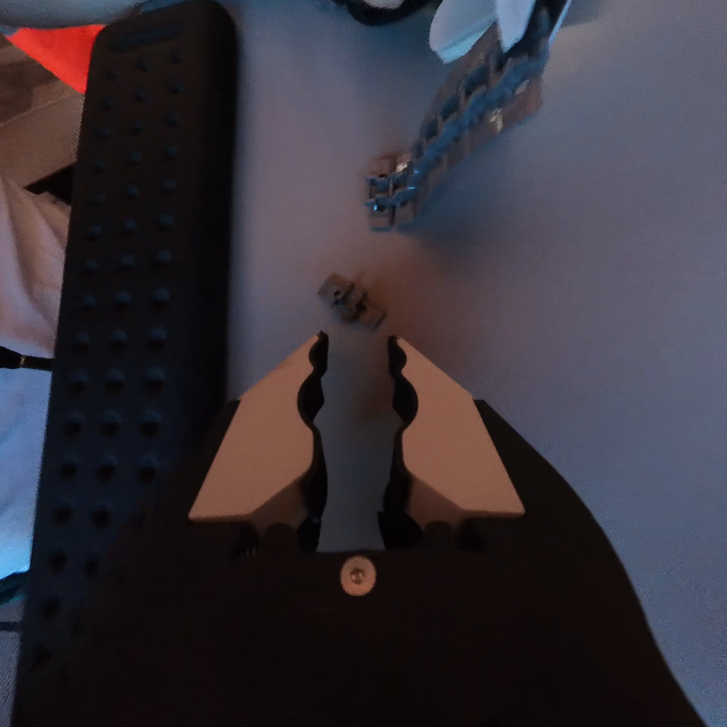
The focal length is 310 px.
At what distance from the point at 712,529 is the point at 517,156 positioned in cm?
18.9

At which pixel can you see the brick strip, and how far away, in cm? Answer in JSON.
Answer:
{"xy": [444, 149], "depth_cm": 11.9}

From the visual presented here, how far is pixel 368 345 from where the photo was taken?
0.525ft

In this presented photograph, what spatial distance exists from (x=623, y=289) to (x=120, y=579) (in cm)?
19.9

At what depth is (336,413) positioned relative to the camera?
15.8 cm

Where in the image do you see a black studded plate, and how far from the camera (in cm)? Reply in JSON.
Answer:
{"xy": [130, 275], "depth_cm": 16.6}

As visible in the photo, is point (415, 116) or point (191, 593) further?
point (415, 116)

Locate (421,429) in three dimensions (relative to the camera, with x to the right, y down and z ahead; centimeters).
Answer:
(1.6, 1.8, 8.3)

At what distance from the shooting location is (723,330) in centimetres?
13.2

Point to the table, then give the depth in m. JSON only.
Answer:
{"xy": [551, 354], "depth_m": 0.144}

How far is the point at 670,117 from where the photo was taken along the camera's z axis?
0.148 metres

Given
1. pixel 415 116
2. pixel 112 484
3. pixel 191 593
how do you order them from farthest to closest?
pixel 415 116
pixel 112 484
pixel 191 593

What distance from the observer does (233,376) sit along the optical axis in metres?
0.170

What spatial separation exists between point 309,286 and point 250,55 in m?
0.166

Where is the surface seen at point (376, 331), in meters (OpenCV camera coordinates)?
(0.007, -0.017, 0.160)

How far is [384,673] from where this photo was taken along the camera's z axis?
0.133ft

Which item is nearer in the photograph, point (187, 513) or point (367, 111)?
point (187, 513)

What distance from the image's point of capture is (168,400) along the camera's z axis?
15.2 cm

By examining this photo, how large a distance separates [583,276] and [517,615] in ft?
0.498

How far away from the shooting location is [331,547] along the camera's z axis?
0.149m
